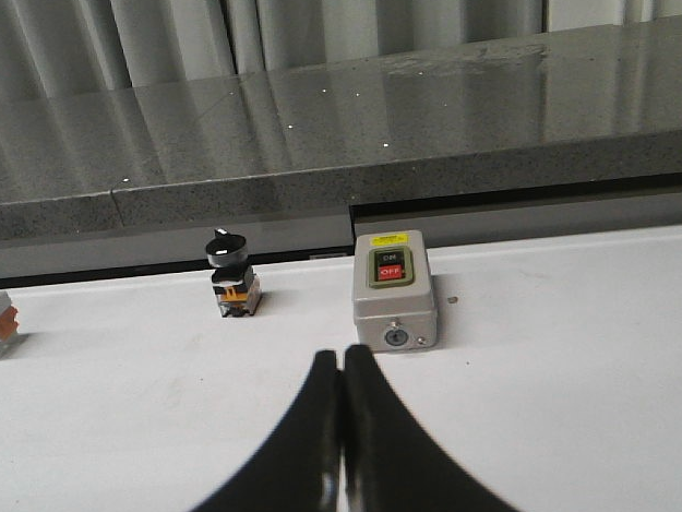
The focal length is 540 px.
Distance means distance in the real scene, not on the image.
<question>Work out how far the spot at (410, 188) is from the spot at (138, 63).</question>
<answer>0.782 m</answer>
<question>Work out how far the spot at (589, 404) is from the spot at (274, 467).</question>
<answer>0.308 m</answer>
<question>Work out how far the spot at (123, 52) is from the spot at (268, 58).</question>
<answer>0.286 m</answer>
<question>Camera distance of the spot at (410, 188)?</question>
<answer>0.484 m</answer>
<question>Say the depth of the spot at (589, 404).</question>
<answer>0.329 m</answer>
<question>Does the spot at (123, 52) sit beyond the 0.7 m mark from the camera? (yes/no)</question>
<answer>yes</answer>
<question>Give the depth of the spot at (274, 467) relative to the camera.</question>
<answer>0.071 m</answer>
